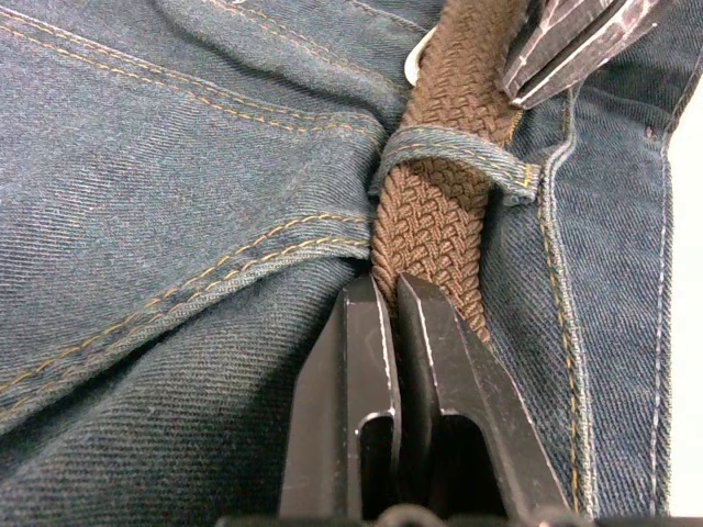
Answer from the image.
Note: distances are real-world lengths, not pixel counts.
The point at (204,179) and the point at (422,462) are 8.3 centimeters apart.
Along the camera's viewing axis, the point at (91,284) is 8.9 centimeters out.
In camera coordinates, the point at (163,194) has a depth of 10.4 centimeters.
